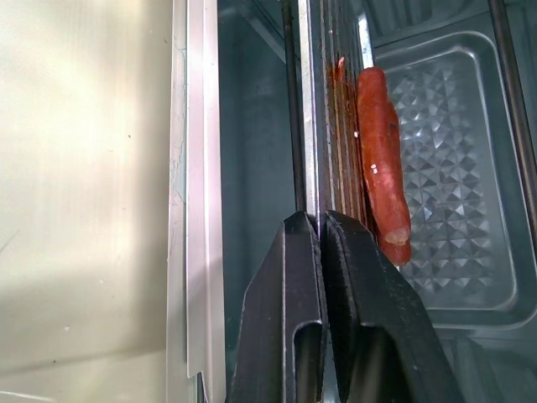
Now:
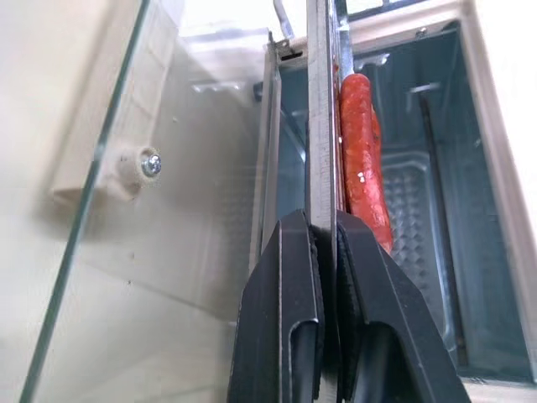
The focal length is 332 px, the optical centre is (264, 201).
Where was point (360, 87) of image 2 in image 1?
moved
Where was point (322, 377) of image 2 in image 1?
on the gripper
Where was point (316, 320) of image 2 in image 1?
on the gripper
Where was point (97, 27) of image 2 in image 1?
out of view
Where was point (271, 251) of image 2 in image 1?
on the gripper
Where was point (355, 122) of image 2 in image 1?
moved
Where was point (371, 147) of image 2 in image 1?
moved
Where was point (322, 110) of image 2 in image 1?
moved
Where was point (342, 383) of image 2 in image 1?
on the gripper
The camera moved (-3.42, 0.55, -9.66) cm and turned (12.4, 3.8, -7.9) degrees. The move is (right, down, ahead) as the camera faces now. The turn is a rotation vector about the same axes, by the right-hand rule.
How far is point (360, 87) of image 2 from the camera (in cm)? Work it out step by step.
Match in image 1: it moved, so can't triangulate
Depth ≈ 11.6 cm
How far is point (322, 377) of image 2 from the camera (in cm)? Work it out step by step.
Match in image 1: it moves with the camera, so can't triangulate
Depth ≈ 6.7 cm
